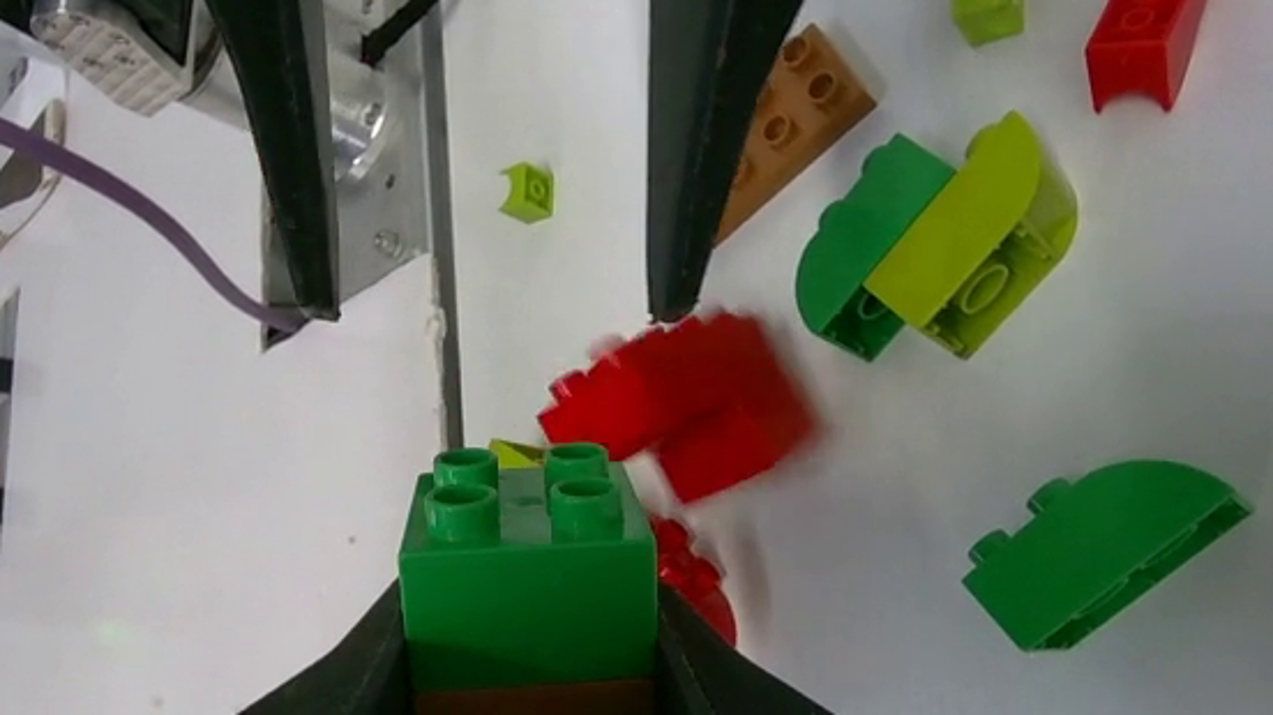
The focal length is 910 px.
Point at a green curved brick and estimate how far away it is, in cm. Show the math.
Position in the image: (1101, 557)
Edge pixels: (990, 617), (1192, 467)
Span in the image = sqrt((1192 - 990)**2 + (617 - 467)**2) = 252 px
True span ~ 4.6 cm
Distance = focal length * true span / span in the image = 910 * 4.6 / 252 = 16.6 cm
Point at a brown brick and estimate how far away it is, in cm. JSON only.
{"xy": [794, 121], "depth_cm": 25.6}
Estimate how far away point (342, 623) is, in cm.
37.7
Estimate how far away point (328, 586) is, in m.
0.387
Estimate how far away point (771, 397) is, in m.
0.236
